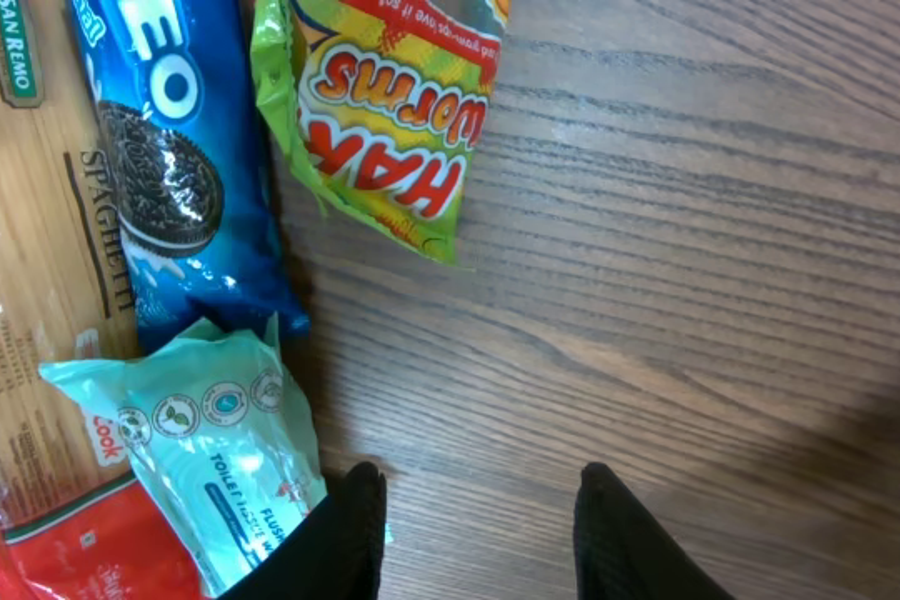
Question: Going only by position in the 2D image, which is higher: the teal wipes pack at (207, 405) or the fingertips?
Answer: the teal wipes pack at (207, 405)

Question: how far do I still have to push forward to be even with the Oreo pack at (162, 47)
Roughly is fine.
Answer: about 0.10 metres

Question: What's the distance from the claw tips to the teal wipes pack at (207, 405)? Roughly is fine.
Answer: about 0.12 metres

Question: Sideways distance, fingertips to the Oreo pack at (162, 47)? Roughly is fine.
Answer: left 0.09 metres

